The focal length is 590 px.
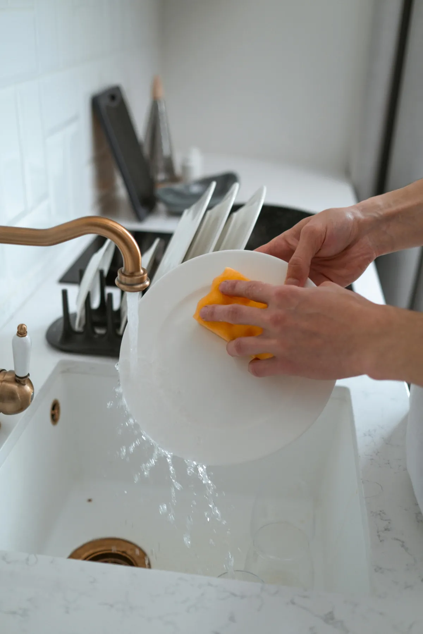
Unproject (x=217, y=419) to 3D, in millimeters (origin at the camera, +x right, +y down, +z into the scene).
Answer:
(8, 132, 762)

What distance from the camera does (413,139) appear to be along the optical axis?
1.63 meters

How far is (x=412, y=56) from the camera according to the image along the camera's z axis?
5.42ft

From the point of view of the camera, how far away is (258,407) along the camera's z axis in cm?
76

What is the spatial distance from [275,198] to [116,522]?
1104 millimetres

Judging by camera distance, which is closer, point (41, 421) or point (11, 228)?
point (11, 228)

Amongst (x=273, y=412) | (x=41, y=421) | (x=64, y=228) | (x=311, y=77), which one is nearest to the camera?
(x=64, y=228)

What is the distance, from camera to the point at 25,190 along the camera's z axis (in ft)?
3.66

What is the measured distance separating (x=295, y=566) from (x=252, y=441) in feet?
0.67

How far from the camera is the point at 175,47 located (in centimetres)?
217

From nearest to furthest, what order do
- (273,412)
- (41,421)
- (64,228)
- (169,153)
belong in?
(64,228)
(273,412)
(41,421)
(169,153)

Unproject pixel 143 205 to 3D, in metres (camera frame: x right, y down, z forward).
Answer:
(-0.18, -0.30, 1.60)

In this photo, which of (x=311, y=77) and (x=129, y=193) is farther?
(x=311, y=77)

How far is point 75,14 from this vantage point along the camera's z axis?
4.37 feet

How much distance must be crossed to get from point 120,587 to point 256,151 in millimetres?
1940

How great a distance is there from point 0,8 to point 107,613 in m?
0.92

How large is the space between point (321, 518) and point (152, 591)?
43 centimetres

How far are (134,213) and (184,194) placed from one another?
172 millimetres

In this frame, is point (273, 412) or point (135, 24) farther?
point (135, 24)

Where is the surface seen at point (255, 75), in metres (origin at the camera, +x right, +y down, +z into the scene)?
(0.16, -0.89, 2.18)

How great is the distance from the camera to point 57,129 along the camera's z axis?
127cm

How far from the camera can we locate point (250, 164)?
218 centimetres

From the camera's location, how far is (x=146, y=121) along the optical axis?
2.08 m
